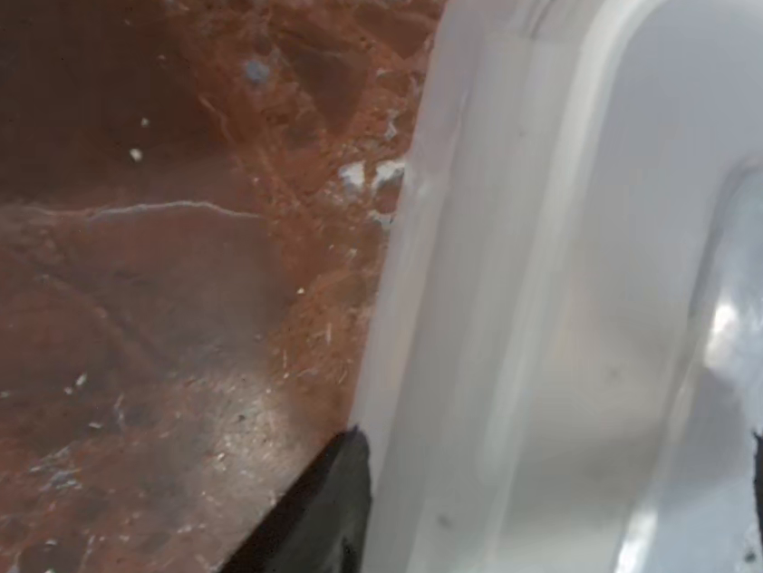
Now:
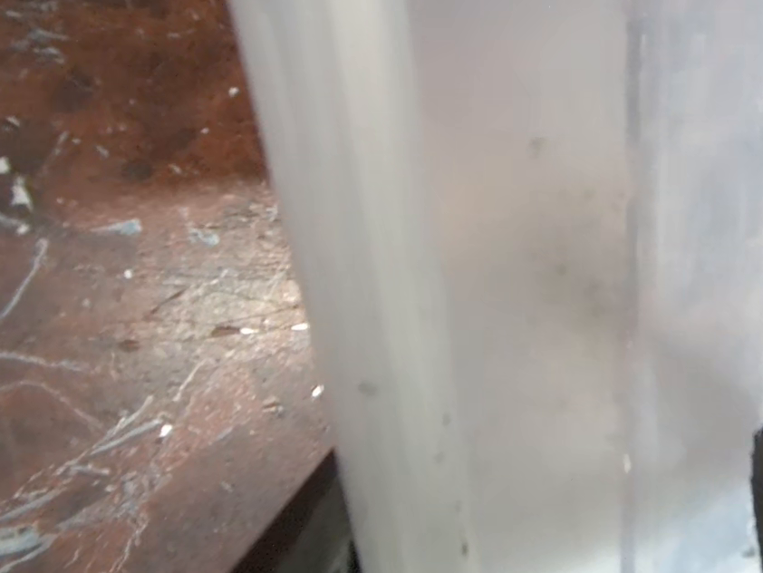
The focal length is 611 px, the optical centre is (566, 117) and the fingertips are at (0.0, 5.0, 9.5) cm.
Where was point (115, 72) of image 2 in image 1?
[123, 478]
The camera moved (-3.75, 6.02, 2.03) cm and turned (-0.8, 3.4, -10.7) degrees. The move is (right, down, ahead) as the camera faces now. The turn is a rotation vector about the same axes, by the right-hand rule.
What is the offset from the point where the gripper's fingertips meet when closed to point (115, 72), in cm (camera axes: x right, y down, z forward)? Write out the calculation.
Same point in image 1: (123, 478)
Lens distortion: small, but non-square pixels can throw off triangulation
Estimated depth ≈ 10.9 cm
Right of the camera = (x − centre x) × depth / focal length = (115 − 566) × 10.9 / 611 = -8.0 cm
Down from the camera = (y − centre y) × depth / focal length = (72 − 117) × 10.9 / 611 = -0.8 cm
Offset = (right, down, depth) − fingertips = (-8.0, -0.8, 10.9) − (0.0, 5.0, 9.5) = (-8.0, -5.8, 1.4) cm
If I closed now, would that point be between the fingertips? no
